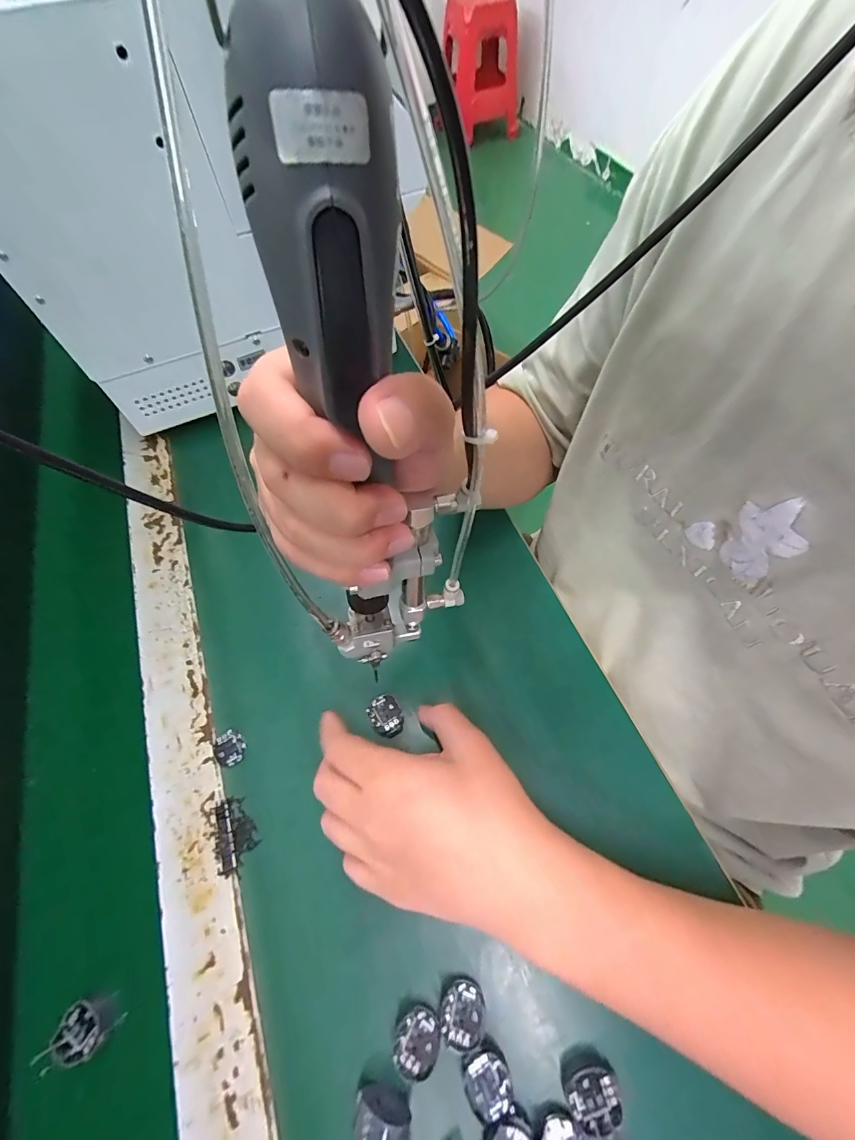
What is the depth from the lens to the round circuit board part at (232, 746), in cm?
31.2
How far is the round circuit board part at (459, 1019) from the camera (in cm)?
23.9
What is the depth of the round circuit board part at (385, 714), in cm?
31.7
